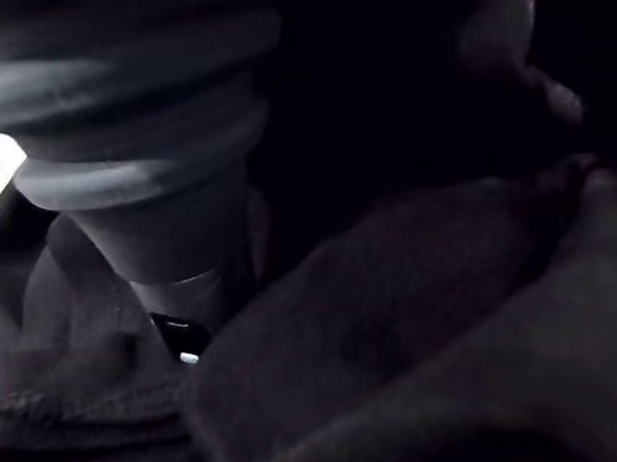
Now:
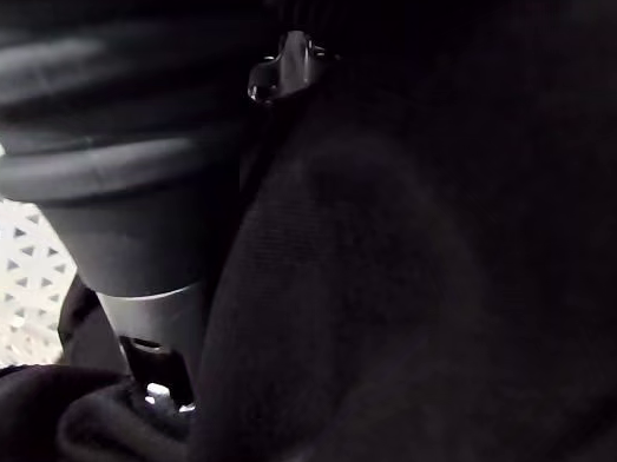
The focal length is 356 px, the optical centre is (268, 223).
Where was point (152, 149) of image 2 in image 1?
moved
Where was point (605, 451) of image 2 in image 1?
on the gripper
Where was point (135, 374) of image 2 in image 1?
on the gripper
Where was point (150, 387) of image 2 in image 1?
on the gripper
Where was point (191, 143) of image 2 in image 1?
moved
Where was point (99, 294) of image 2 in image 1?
on the gripper
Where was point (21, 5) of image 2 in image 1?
on the gripper
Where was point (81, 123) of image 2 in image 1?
on the gripper
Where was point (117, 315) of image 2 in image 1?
on the gripper
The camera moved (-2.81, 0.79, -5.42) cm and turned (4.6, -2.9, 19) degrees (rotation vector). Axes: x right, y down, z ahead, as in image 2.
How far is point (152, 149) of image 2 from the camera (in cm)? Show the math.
In image 1: it moved, so can't triangulate
Depth by eye ≈ 5.5 cm
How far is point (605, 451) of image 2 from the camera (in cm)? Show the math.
In image 1: it moves with the camera, so can't triangulate
Depth by eye ≈ 4.1 cm
